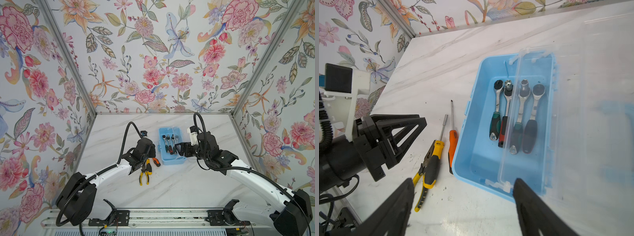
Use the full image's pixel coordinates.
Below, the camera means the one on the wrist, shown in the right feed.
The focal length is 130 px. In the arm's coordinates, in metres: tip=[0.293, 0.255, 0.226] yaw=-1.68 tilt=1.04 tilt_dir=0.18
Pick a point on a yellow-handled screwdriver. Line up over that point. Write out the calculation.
Yellow-handled screwdriver: pixel (436, 157)
Where the gripper would land: (499, 188)
Offset right in the picture ~ -0.162 m
Offset up in the picture ~ 0.067 m
Picture right, in the arm's axes = (cos(yaw), sin(yaw)) = (cos(-1.68), sin(-1.68)) = (-0.109, -0.994)
Picture up, in the arm's axes = (-sin(yaw), cos(yaw)) = (0.994, -0.109)
Move = offset right * picture right + offset up * picture up = -0.162 * (-0.109, -0.994) + 0.067 * (0.994, -0.109) = (0.084, 0.154) m
New position = tip + move = (0.293, 0.255) + (0.084, 0.154) = (0.377, 0.409) m
Distance to move = sqrt(0.084**2 + 0.154**2) = 0.175 m
Already lined up (within 0.02 m)? 0.175 >= 0.02, so no
